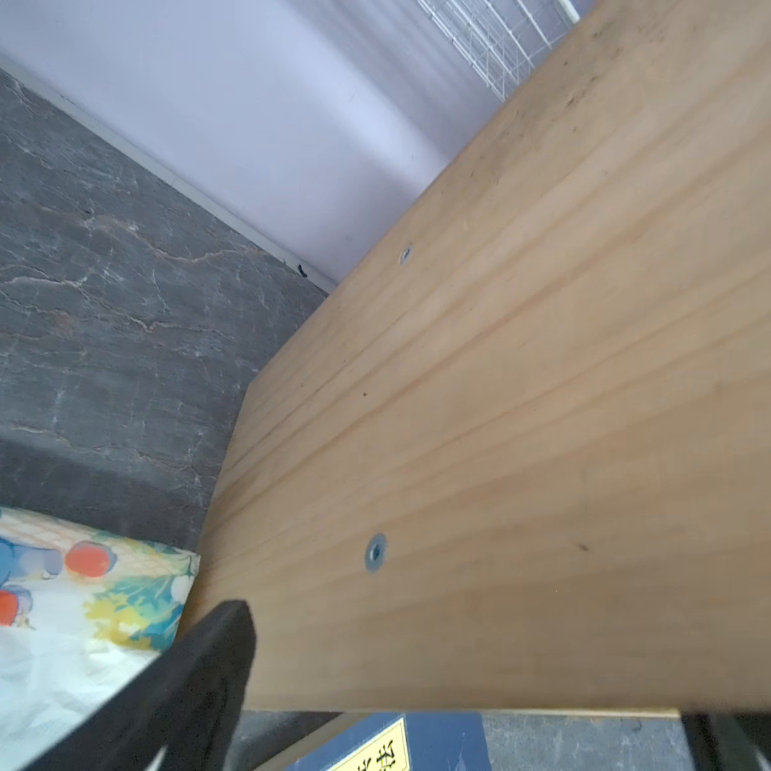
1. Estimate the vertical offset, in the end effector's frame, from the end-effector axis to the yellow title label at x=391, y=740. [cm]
In the gripper frame, the vertical correction needed to align with the yellow title label at x=391, y=740 is 24.8 cm down.
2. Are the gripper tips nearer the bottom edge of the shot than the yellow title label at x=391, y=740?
No.
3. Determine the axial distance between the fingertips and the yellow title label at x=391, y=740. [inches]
Around 3.9 in forward.
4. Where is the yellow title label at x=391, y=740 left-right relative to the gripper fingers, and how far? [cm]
For the yellow title label at x=391, y=740: 3.6 cm to the left.
